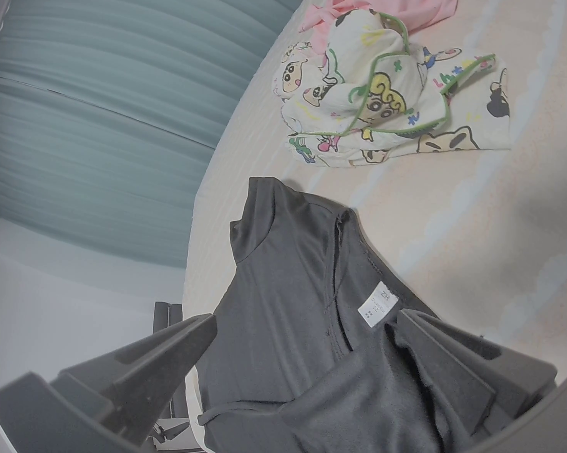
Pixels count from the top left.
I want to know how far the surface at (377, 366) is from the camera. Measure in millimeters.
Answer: 116mm
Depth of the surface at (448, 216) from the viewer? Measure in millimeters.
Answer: 110mm
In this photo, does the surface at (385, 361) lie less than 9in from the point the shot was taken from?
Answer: yes
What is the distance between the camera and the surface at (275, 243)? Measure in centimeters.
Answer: 28.2cm
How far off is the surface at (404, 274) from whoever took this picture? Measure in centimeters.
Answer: 13.0cm
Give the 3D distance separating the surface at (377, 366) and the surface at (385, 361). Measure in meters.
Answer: 0.010m
